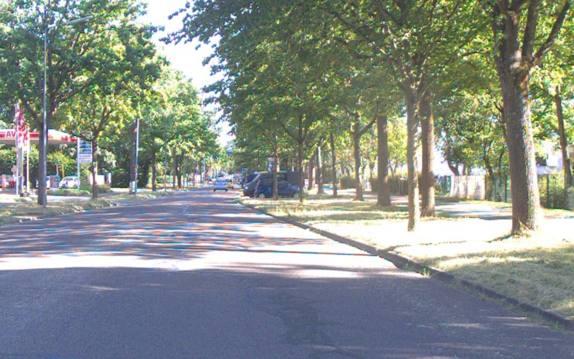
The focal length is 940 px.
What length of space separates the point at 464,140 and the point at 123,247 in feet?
158

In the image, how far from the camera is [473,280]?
46.7 ft

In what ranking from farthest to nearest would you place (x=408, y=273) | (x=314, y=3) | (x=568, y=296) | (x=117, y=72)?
(x=117, y=72) → (x=314, y=3) → (x=408, y=273) → (x=568, y=296)

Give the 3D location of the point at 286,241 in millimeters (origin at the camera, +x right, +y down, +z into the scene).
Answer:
(-27, 1477, 23699)

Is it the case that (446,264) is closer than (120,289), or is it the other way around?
(120,289)

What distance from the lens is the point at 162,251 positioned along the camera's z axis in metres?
19.4

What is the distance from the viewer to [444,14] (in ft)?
88.4

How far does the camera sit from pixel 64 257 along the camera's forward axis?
17.6m

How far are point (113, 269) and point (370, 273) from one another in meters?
4.28

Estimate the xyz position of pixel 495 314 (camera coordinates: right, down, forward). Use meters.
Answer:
(2.46, 1.52, 11.30)

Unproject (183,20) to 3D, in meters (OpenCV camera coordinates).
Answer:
(-2.72, -3.99, 24.64)

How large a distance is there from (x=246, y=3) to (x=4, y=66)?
22.1m

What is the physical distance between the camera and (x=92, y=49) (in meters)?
52.2

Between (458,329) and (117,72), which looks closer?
(458,329)

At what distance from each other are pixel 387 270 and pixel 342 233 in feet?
30.4

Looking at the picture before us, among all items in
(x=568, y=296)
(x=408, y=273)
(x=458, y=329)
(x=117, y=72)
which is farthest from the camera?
(x=117, y=72)

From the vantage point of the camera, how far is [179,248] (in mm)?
20221

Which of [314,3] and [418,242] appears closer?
[418,242]

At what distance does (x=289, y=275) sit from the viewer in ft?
49.6

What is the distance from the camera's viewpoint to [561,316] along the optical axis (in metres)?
10.8

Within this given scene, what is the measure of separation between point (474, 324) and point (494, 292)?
2851 mm

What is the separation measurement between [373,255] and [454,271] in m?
4.58

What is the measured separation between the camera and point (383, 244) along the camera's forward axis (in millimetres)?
21038
